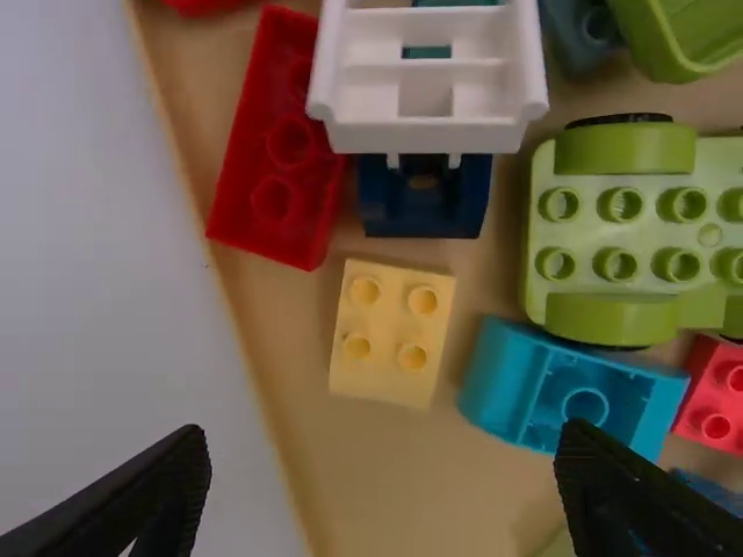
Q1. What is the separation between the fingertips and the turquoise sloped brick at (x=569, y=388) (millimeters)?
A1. 57

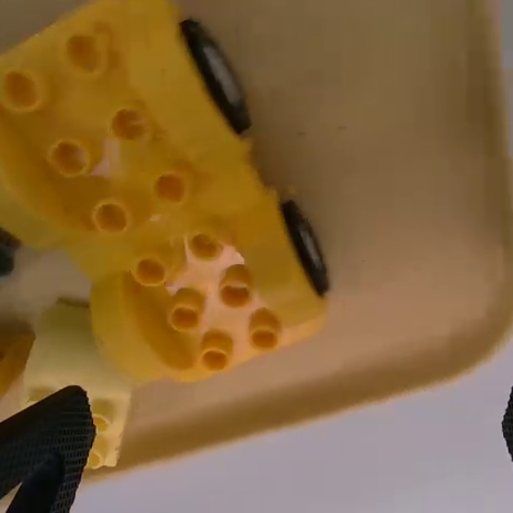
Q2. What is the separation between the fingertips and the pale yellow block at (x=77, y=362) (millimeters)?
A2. 80

